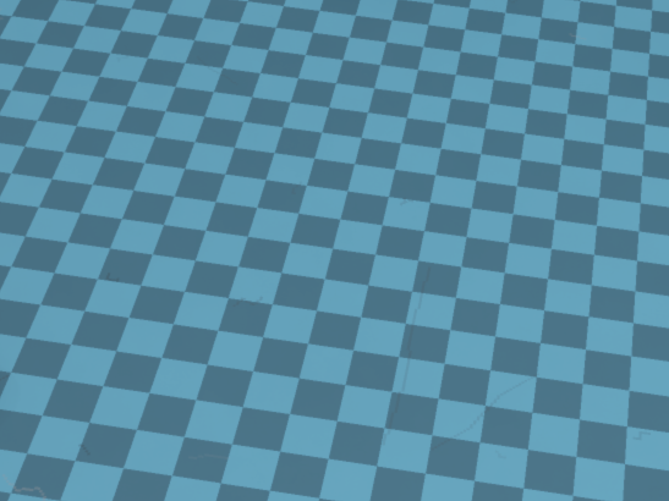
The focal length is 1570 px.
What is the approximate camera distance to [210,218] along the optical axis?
16.48 inches

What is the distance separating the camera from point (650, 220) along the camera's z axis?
42.1cm

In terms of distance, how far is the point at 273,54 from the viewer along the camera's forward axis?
0.469 m

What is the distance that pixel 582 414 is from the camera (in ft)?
1.223

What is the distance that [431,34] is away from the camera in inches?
18.81

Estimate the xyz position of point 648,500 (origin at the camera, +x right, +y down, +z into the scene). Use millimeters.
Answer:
(72, 57, 355)

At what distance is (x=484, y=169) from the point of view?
43.5 centimetres

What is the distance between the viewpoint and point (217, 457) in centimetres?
36.2

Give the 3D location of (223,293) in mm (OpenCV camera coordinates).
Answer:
(-28, 11, 399)

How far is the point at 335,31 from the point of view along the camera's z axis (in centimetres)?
47.8

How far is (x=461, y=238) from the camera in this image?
0.415 m
